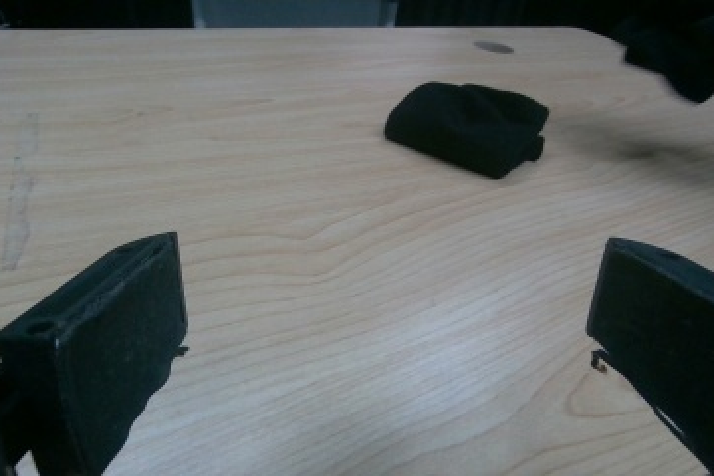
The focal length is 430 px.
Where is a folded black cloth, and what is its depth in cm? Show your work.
Location: (467, 125)
Edges: (401, 101), (542, 148)
Apparent size = √((542 − 401)² + (148 − 101)²) = 149 px
Physical size ≈ 9.9 cm
Distance = focal length × physical size ÷ apparent size = 430 × 9.9 ÷ 149 = 28.6 cm
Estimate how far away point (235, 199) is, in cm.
22.5
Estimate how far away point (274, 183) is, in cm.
24.0
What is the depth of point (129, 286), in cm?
7.0
